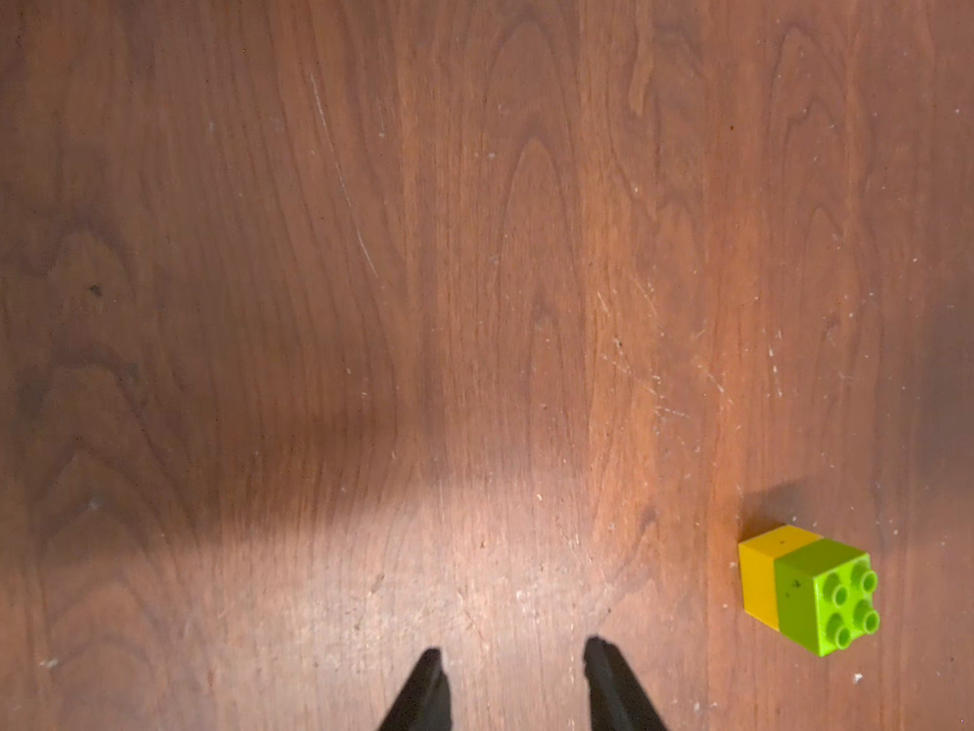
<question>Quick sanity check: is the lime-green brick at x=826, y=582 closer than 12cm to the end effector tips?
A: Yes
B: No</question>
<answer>B: No</answer>
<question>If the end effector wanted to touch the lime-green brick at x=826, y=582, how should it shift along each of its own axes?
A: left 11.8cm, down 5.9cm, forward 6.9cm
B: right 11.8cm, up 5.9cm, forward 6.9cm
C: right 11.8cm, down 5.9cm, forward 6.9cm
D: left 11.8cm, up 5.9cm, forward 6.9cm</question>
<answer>C: right 11.8cm, down 5.9cm, forward 6.9cm</answer>
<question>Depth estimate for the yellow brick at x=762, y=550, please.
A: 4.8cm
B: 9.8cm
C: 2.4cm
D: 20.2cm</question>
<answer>D: 20.2cm</answer>
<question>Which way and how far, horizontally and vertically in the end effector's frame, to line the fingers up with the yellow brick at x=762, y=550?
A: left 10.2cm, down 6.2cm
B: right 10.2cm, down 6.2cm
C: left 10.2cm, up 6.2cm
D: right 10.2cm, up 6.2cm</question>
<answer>B: right 10.2cm, down 6.2cm</answer>
